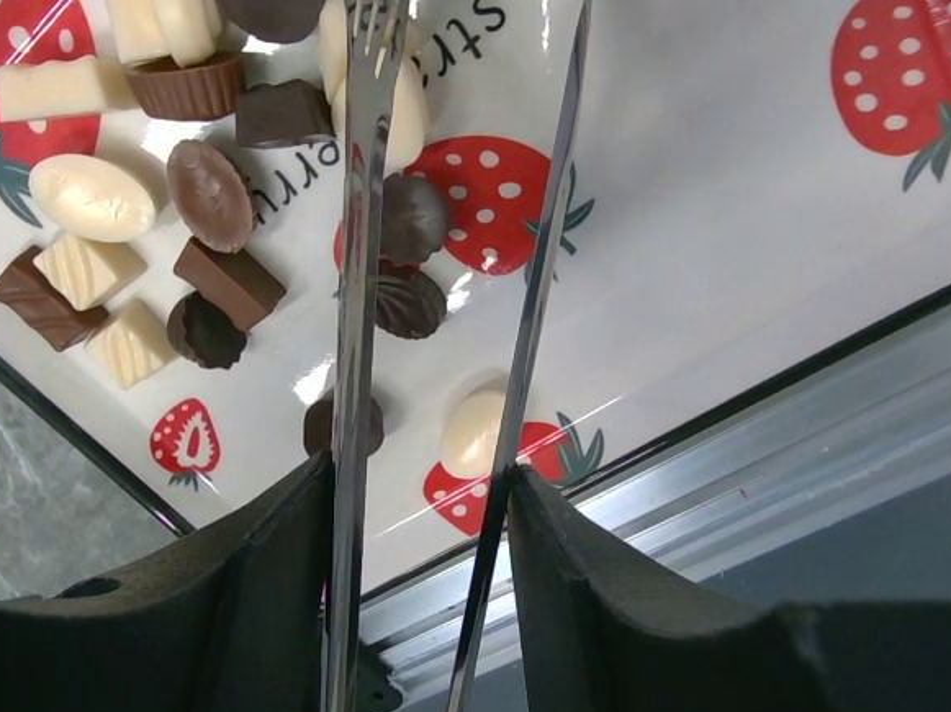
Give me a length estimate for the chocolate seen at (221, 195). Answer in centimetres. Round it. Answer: 4 cm
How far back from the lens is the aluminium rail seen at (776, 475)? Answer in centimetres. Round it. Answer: 27 cm
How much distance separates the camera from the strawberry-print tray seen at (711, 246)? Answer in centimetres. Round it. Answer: 22 cm
